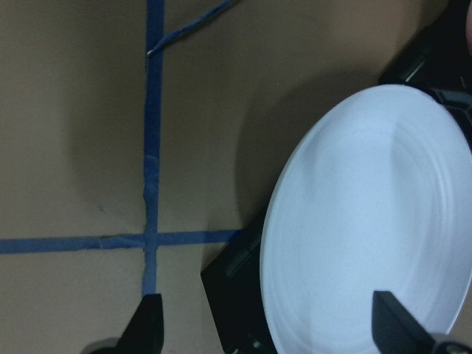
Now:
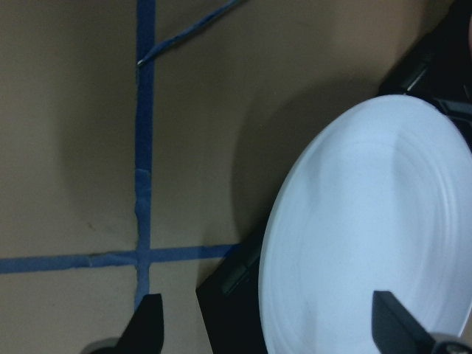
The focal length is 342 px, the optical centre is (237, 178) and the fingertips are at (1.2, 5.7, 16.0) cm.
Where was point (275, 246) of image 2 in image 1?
[275, 230]
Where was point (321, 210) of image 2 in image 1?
[321, 196]
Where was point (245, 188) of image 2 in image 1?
[248, 176]
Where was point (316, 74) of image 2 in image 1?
[317, 66]
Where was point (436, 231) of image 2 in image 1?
[433, 220]
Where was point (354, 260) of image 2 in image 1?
[352, 246]
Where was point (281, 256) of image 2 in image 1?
[281, 238]
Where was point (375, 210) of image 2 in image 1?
[373, 198]
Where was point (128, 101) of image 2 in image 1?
[138, 90]
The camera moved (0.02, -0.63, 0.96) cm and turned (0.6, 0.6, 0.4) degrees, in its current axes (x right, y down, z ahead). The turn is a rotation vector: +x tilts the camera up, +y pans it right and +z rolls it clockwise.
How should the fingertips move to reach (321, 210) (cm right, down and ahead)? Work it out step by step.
In image 1: (321, 196)
Lens distortion: small
Without the rotation = (321, 196) rotated by (-0.6, -0.6, -0.4) degrees = (317, 199)
Shift in y = 199 - 210 = -11 px
Pixels from centre = 199 - 178 = 21 px
Depth = (focal length * move down - pixels from centre * move ahead) / shift = (342 * (-0.63) - 21 * 0.96) / (-11) = (-215.46 - 20.16) / (-11) = -235.62 / (-11) = 21.4 cm
Right of the camera = (x - centre x) * depth / focal length = (321 - 237) * 21.4 / 342 = 5.3 cm
Down from the camera = (y - centre y) * depth / focal length = (210 - 178) * 21.4 / 342 = 2.0 cm
From the fingertips = (right, down, depth) - fingertips = (5.3, 2.0, 21.4) - (1.2, 5.7, 16.0) = (4.1, -3.7, 5.4) cm
Is that point where the fingertips would close? no
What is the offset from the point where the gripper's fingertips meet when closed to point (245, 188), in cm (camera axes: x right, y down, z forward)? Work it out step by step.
In image 1: (248, 176)
Lens distortion: small
Without the rotation = (248, 176) rotated by (-0.6, -0.6, -0.4) degrees = (244, 180)
Shift in y = 180 - 188 = -8 px, too small to triangulate
Depth by eye: about 23.1 cm
Right of the camera = (x - centre x) * depth / focal length = (245 - 237) * 23.1 / 342 = 0.5 cm
Down from the camera = (y - centre y) * depth / focal length = (188 - 178) * 23.1 / 342 = 0.7 cm
From the fingertips = (right, down, depth) - fingertips = (0.5, 0.7, 23.1) - (1.2, 5.7, 16.0) = (-0.7, -5.0, 7.1) cm
Is that point where the fingertips would close? no
